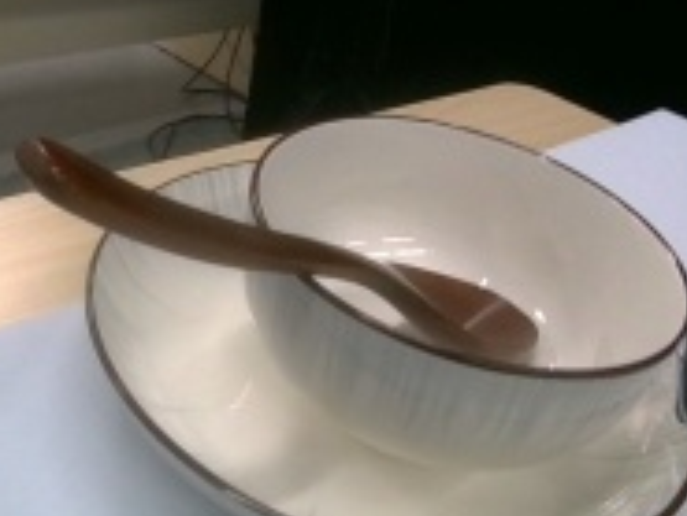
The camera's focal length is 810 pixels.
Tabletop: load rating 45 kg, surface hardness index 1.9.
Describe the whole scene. A pale bowl with a dark rim sits on a larger matching dish, with a brown spoon resting in it. The dishes are on a light wood table partly covered by pale blue sheets. Dark cables and a black area are visible in the background.
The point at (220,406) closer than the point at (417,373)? No.
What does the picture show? The picture shows a brown spoon in a pale, dark-rimmed bowl stacked on a matching dish on a table.
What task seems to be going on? Stacking or arranging tableware, perhaps
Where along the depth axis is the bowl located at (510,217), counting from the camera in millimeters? 261 mm.
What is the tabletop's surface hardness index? 1.9
